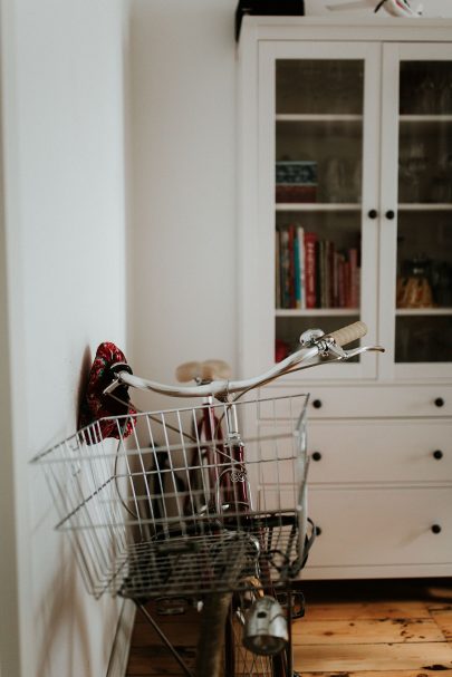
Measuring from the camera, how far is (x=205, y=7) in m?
2.56

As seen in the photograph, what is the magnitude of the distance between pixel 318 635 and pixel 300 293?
1.11 meters

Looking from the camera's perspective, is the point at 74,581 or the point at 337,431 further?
the point at 337,431

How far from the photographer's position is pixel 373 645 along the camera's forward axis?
6.86 ft

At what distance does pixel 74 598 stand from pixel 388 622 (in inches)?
50.8

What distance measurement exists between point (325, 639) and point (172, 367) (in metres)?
1.10

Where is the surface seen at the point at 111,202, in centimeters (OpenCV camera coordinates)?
(-33, -39, 196)

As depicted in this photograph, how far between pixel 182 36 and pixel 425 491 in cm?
188

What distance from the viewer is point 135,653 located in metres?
2.07

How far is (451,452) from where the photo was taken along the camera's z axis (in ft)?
7.60

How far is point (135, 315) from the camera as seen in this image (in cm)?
262

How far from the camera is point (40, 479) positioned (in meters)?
1.07

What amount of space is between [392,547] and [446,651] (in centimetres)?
38

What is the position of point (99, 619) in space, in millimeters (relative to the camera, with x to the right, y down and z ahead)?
(-304, 679, 1643)

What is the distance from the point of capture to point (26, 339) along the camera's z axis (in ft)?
3.28

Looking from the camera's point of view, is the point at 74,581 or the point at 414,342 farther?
the point at 414,342

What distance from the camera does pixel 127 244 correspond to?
245 centimetres

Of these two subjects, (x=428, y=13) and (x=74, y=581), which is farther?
(x=428, y=13)

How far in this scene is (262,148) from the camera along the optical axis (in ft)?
7.41

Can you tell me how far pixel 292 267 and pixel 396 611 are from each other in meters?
1.22

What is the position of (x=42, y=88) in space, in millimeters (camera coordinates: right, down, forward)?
(-303, -414, 1128)
